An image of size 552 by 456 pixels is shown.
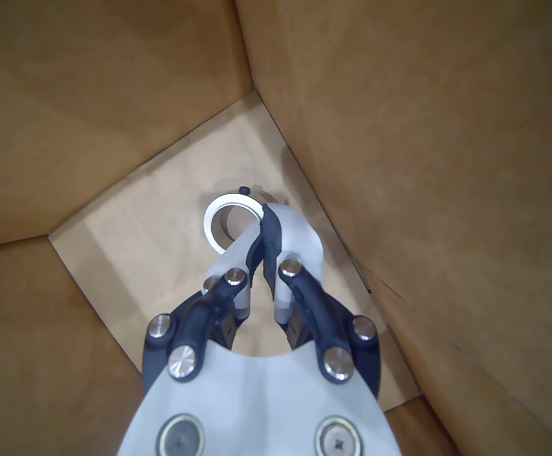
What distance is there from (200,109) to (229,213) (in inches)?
2.89

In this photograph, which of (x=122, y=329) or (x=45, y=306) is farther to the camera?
(x=122, y=329)

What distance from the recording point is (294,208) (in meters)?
0.155

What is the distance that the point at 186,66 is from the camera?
0.093 metres

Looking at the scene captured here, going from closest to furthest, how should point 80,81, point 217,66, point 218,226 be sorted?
point 80,81, point 217,66, point 218,226

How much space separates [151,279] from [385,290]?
0.174m

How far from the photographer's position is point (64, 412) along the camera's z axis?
0.396 ft

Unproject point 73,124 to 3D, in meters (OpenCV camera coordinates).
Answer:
(-0.087, -0.044, 0.086)

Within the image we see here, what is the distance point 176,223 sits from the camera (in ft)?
0.530

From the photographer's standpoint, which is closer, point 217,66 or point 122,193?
point 217,66

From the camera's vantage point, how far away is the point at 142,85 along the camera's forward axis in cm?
9.0

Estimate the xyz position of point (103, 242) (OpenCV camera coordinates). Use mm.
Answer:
(-137, 17, 168)

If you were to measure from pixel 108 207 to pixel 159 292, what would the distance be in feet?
0.266

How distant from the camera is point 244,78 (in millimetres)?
126

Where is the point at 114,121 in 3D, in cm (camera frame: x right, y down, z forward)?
(-7.8, -5.1, 10.0)

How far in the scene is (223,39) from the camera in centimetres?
9.0

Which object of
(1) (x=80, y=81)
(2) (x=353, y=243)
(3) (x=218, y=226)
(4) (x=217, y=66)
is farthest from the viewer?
(3) (x=218, y=226)

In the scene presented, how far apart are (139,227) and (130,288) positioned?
0.055 metres

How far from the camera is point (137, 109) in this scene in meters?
0.102

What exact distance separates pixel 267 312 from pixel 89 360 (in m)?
0.148

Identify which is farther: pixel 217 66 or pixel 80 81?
pixel 217 66

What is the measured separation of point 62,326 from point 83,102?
0.565 ft

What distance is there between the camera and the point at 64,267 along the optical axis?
17.4cm
